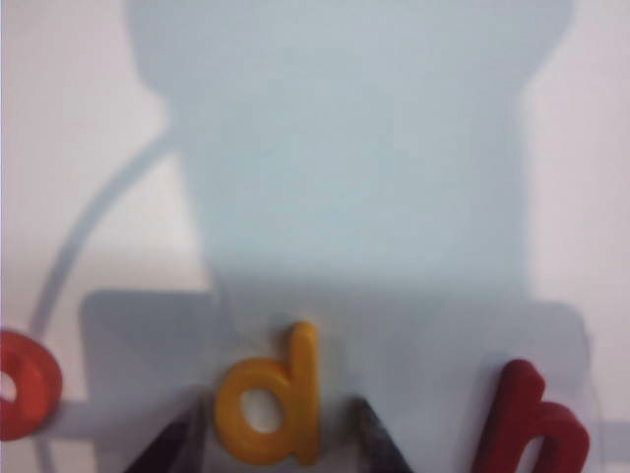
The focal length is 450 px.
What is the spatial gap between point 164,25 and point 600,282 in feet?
0.330

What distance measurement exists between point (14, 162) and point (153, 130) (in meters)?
0.030

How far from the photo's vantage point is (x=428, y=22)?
8.3 centimetres

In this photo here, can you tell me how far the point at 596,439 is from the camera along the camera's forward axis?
0.332ft

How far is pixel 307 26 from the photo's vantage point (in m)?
0.084

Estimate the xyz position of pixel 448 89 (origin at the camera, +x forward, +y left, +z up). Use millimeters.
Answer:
(86, -24, 28)

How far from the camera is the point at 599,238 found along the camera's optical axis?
0.091 meters

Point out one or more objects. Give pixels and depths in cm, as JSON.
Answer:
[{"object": "letter", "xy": [271, 395], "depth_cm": 9.9}]

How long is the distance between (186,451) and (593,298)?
87 millimetres

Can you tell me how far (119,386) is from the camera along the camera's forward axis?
103mm

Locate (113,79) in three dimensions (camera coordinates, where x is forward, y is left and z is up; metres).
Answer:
(0.088, 0.040, 0.030)

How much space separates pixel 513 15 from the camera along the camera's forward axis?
8.2cm

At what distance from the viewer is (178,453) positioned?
0.079 metres

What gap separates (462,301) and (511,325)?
1.2 centimetres

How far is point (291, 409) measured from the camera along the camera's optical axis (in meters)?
0.097
